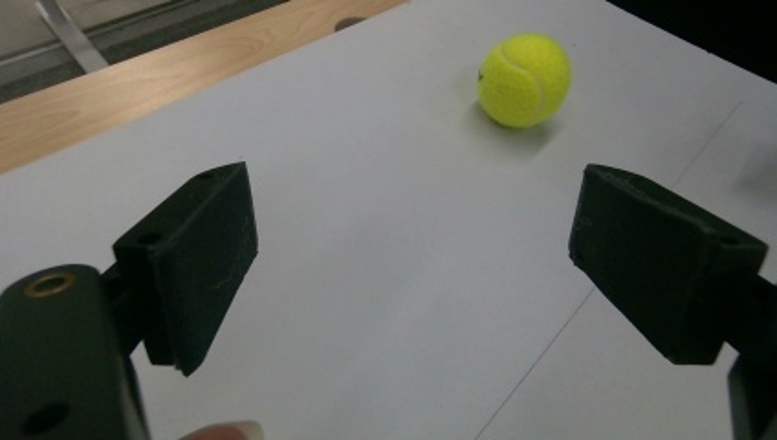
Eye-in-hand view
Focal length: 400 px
- the tennis ball width estimate (cm): 6.3
- the tennis ball distance from lens (cm): 27.0
